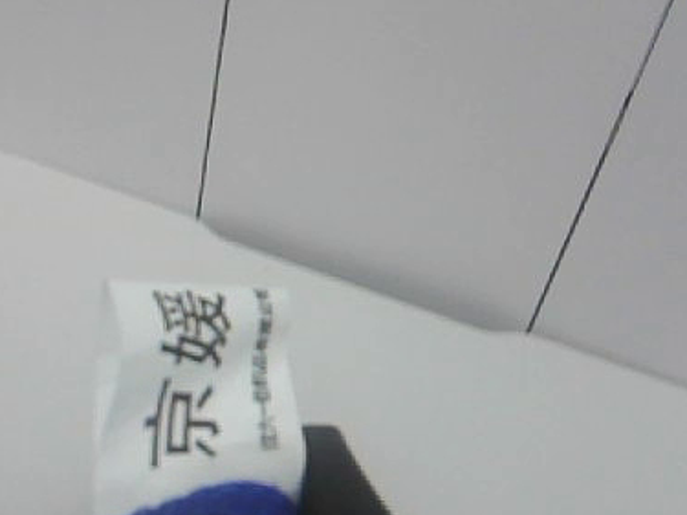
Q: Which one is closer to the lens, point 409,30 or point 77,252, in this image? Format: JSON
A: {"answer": "point 409,30"}
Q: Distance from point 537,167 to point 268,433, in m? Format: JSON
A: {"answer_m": 0.723}
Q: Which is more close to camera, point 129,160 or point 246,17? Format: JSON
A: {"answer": "point 246,17"}
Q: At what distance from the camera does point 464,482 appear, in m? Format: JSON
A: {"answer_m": 0.740}
